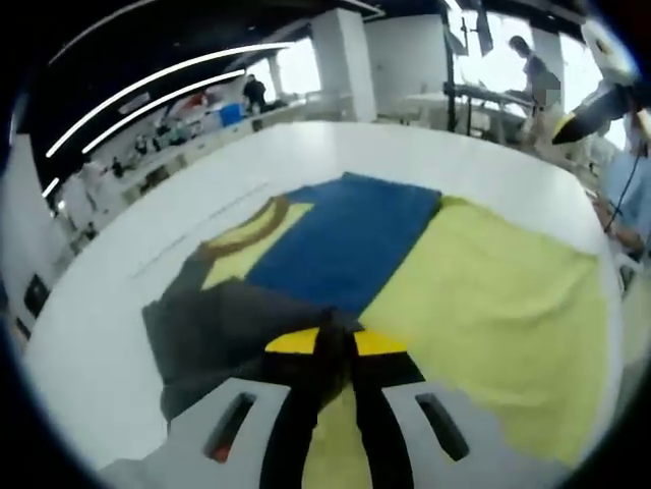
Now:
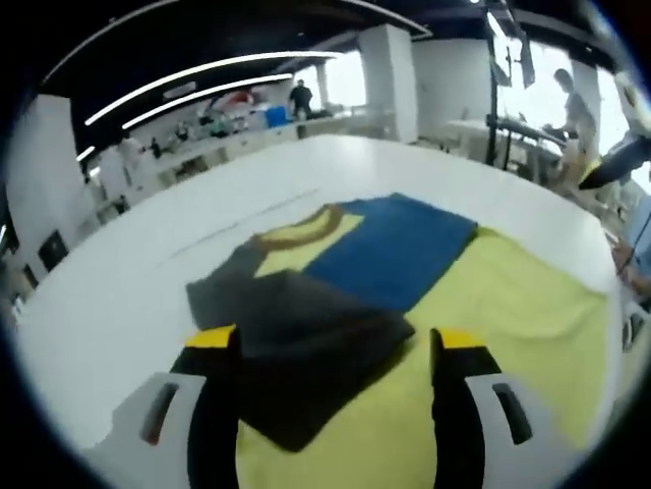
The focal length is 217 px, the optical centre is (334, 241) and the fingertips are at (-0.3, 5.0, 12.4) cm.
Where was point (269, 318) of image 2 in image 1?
[220, 336]
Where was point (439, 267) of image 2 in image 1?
[402, 247]
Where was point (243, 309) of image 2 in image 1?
[193, 327]
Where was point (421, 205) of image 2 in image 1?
[372, 182]
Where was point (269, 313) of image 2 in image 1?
[219, 330]
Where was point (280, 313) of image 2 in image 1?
[224, 330]
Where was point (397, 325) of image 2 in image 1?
[346, 325]
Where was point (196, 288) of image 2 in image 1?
[150, 311]
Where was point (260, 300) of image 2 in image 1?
[208, 315]
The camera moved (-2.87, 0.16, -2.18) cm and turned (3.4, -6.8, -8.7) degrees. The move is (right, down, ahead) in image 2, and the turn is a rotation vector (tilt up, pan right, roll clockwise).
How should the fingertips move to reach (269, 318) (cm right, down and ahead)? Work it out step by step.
In image 1: (220, 336)
Lens distortion: too large to triangulate
Depth ≈ 16.3 cm
Right of the camera ≈ -5.3 cm
Down from the camera ≈ 6.3 cm
Offset = (right, down, depth) − fingertips = (-5.3, 6.3, 16.3) − (-0.3, 5.0, 12.4) = (-5.0, 1.3, 3.9) cm
If I closed now, would that point be between the fingertips? no
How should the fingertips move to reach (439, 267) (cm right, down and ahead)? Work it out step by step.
In image 1: (402, 247)
Lens distortion: too large to triangulate
Depth ≈ 19.4 cm
Right of the camera ≈ 10.4 cm
Down from the camera ≈ 2.6 cm
Offset = (right, down, depth) − fingertips = (10.4, 2.6, 19.4) − (-0.3, 5.0, 12.4) = (10.7, -2.4, 7.0) cm
If I closed now, would that point be between the fingertips? no
